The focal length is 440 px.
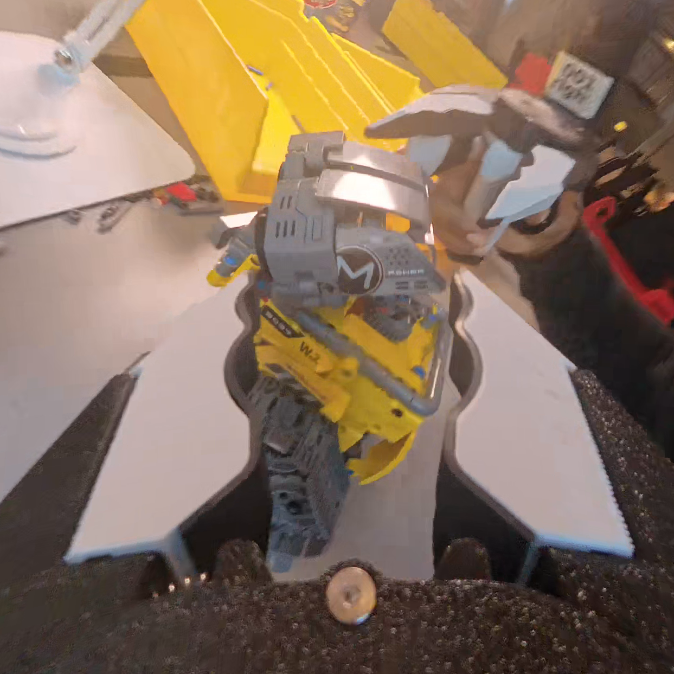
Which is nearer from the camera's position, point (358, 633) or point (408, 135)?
point (358, 633)

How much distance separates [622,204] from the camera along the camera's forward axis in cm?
366.8

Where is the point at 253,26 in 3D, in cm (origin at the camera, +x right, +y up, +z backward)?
(-10.2, 38.7, -53.3)

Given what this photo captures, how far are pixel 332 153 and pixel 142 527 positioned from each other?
0.12 meters

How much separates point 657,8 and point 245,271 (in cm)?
27.3

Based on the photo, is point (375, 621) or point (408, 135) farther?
point (408, 135)

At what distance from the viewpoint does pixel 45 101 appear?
0.32m

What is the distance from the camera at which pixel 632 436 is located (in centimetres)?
7.6

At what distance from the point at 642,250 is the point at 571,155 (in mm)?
1325

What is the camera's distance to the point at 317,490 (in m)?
0.20

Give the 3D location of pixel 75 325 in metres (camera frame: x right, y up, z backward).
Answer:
(-0.143, 0.007, -0.251)

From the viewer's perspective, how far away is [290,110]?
1.867ft

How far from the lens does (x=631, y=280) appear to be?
1240mm

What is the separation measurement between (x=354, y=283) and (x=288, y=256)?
2.2 cm

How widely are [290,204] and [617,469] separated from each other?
11.0 cm

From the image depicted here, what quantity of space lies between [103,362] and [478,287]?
0.695 feet

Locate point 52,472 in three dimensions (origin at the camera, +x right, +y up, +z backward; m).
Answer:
(-0.046, -0.021, -0.075)

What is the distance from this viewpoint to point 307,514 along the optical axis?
8.23 inches

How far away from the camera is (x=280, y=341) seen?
166 mm

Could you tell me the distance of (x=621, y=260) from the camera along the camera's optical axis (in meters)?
1.30
